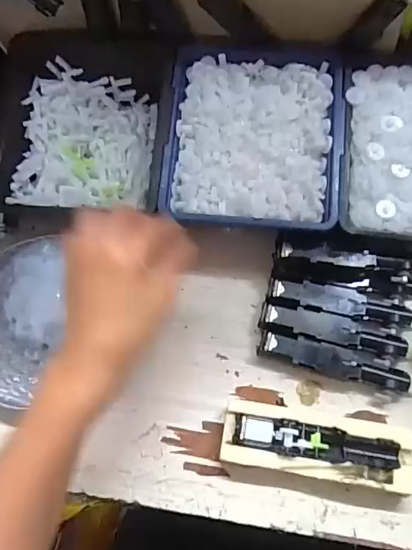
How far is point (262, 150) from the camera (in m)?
0.364
